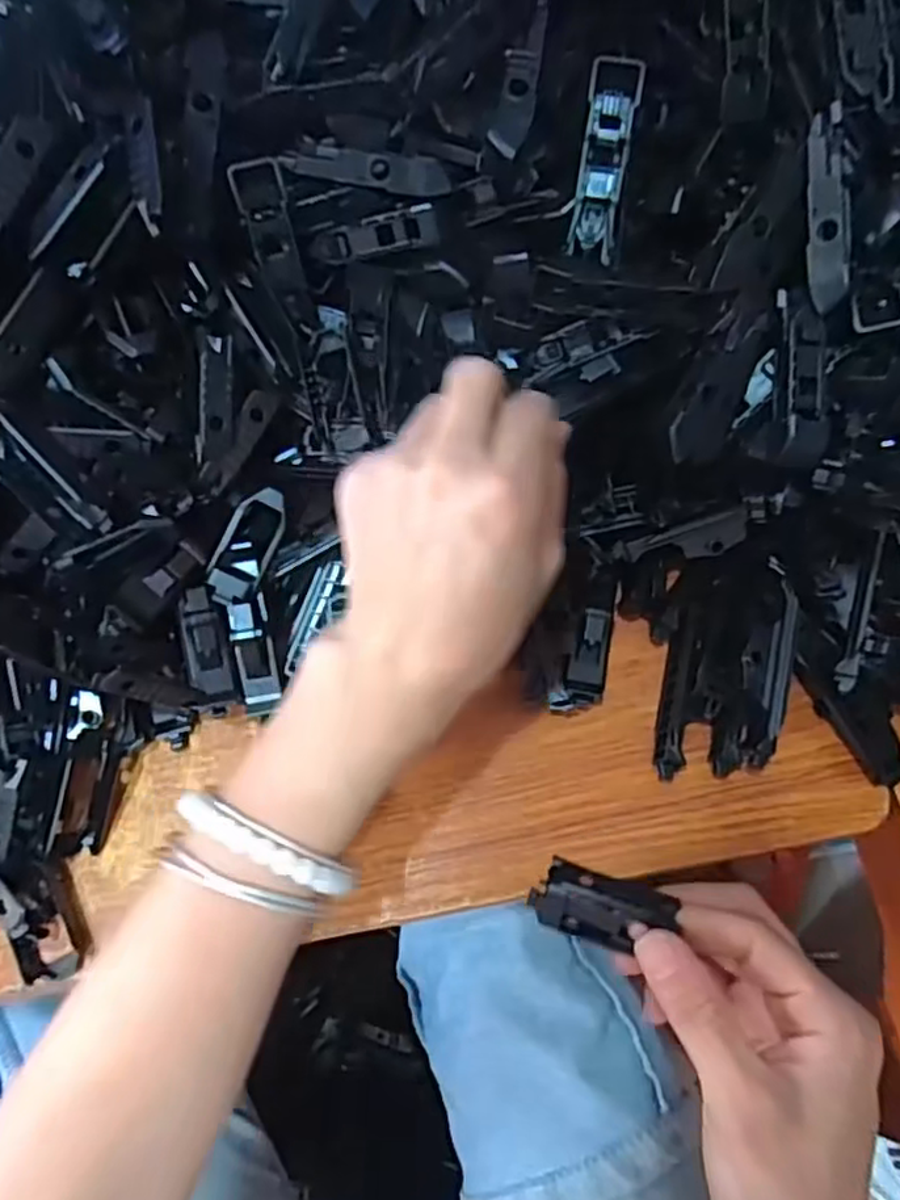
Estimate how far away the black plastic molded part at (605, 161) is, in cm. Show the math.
Edges: (621, 57), (584, 256)
Real span ≈ 7.8 cm
Apparent span = √((621 − 584)² + (256 − 57)²) = 202 px
Focal length ≈ 780 px
Distance from the camera = focal length × real span ÷ apparent span = 780 × 7.8 ÷ 202 = 30.1 cm
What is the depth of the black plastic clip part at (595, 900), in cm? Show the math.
Edges: (538, 887), (678, 933)
Real span ≈ 5.1 cm
Apparent span = √((678 − 538)² + (933 − 887)²) = 147 px
Distance from the camera = focal length × real span ÷ apparent span = 780 × 5.1 ÷ 147 = 27.1 cm
